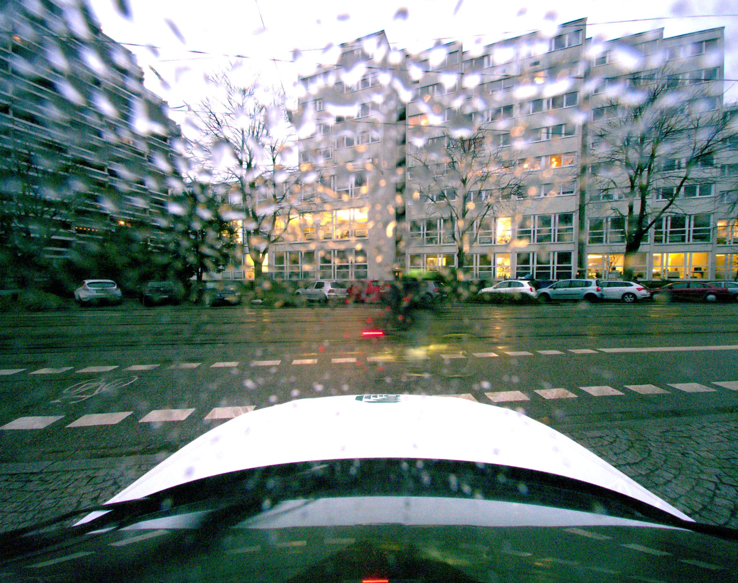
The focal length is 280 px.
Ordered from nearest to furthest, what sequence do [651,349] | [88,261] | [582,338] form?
1. [651,349]
2. [582,338]
3. [88,261]

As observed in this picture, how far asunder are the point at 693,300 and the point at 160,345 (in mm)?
28028

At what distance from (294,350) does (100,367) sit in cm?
327

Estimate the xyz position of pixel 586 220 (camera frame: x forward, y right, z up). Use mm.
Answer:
(29493, 22735, 7309)

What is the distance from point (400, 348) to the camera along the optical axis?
13.4 ft

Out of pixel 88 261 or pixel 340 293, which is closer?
pixel 340 293

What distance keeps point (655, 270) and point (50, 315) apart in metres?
46.6

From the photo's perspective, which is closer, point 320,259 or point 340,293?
point 340,293

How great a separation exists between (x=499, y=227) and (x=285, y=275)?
82.0ft

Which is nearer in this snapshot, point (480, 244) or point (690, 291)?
point (690, 291)

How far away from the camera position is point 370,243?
24843 millimetres

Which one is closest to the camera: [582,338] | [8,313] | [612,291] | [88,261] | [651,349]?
[651,349]

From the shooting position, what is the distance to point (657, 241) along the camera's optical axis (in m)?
29.1

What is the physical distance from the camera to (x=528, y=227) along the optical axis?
32007 mm

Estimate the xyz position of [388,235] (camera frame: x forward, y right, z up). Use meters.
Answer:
(29.52, 1.55, 5.73)

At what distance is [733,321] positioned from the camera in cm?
954

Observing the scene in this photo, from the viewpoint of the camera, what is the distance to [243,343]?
6.37 m

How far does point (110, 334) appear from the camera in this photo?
752cm

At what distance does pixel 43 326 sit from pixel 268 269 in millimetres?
20522

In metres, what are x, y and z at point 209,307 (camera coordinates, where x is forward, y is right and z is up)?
(14.70, -8.75, -0.91)

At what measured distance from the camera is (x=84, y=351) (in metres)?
5.74

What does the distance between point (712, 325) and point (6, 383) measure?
17098mm

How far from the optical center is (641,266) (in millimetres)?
29414
